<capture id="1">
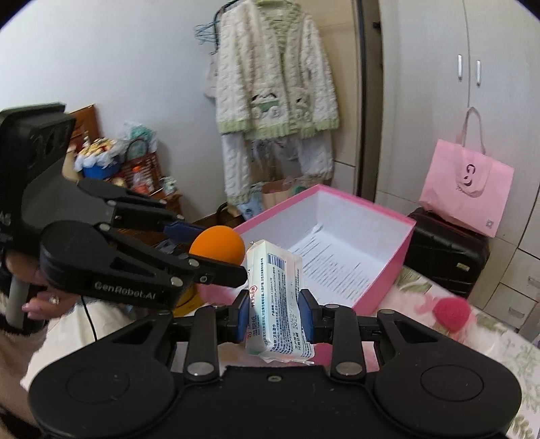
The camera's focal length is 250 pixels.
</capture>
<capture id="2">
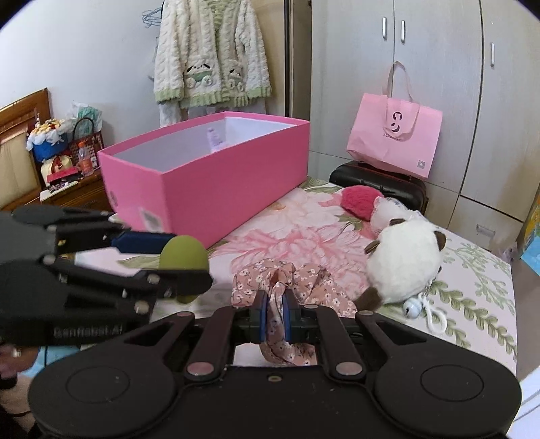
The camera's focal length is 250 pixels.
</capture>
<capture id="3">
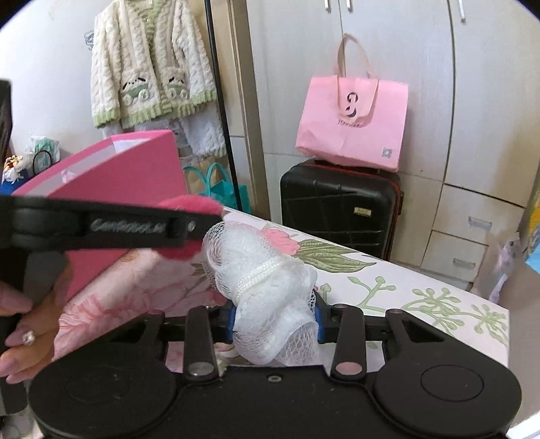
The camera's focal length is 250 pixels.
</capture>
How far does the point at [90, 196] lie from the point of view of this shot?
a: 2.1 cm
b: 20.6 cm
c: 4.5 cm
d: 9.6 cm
b
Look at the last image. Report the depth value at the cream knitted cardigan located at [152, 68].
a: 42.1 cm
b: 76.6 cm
b
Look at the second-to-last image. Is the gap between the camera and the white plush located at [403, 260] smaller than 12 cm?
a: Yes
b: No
b
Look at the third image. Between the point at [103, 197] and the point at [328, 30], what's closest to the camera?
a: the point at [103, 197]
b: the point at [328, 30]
a
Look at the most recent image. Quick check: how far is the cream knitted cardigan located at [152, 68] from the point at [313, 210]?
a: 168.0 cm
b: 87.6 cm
b
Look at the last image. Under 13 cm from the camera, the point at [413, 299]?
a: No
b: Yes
a
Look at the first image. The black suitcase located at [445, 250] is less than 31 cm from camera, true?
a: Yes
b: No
b
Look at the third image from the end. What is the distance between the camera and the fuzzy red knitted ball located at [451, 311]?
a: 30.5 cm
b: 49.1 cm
a
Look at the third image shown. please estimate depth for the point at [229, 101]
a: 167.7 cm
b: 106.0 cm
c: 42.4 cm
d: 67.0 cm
b
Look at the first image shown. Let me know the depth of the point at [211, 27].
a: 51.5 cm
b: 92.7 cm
b
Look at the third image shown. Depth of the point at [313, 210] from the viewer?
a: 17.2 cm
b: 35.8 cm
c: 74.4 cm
c
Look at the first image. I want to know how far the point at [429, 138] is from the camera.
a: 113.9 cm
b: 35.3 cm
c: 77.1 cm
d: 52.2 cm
c
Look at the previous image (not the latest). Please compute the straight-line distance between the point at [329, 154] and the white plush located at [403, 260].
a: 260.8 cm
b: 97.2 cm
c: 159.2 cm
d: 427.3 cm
b
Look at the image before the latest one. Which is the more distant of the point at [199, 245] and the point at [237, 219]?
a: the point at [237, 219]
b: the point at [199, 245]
a
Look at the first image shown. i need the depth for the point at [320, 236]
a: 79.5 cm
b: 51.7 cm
b
